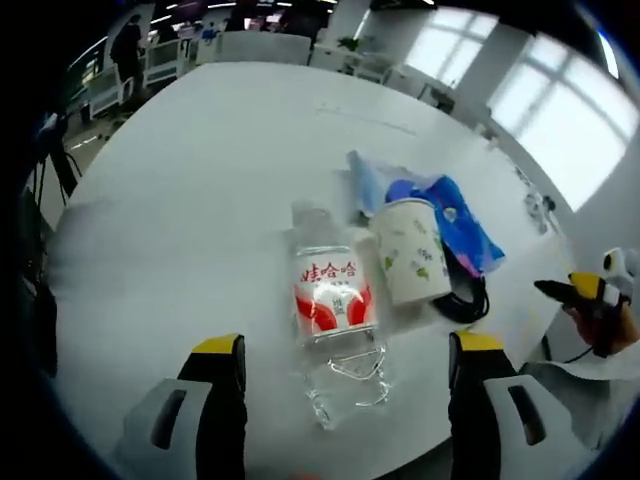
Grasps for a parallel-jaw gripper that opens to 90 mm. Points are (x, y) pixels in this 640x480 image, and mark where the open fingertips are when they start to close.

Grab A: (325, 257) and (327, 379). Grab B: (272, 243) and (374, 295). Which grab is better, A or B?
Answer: B

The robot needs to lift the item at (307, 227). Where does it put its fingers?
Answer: [[266, 274], [367, 273]]

